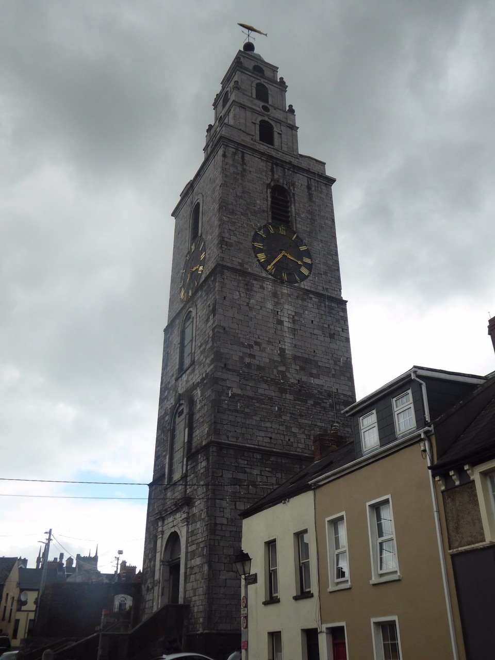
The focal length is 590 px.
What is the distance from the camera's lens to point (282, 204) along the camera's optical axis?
30188 millimetres

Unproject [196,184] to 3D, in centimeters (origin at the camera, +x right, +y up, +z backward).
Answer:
(-284, 805, -3281)

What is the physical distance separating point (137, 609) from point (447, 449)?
18.8 m

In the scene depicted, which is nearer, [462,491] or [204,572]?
[462,491]

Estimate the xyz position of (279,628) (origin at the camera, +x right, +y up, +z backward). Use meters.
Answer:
(0.79, -7.47, -14.83)

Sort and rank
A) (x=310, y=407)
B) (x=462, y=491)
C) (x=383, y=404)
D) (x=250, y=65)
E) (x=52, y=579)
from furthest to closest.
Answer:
(x=52, y=579), (x=250, y=65), (x=310, y=407), (x=383, y=404), (x=462, y=491)

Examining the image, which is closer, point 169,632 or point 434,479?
point 434,479

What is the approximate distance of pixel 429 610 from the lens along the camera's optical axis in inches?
408

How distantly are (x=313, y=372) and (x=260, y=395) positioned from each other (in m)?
3.17

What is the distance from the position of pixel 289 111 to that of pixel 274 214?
9.13 meters

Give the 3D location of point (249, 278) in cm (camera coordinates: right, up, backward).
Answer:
(8, 229, -2645)

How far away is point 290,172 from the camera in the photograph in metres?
31.5

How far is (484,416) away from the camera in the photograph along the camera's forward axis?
12.2m

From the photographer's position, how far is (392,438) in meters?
13.2

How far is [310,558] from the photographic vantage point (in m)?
14.3

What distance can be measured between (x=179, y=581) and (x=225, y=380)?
767 cm

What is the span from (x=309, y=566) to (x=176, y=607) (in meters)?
8.04

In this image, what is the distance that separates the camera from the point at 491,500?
9.94m

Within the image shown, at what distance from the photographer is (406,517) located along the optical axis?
37.5 ft

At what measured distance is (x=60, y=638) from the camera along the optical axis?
2752 cm

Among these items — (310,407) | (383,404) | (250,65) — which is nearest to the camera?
(383,404)

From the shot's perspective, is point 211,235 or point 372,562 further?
point 211,235

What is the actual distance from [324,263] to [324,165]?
7133 millimetres
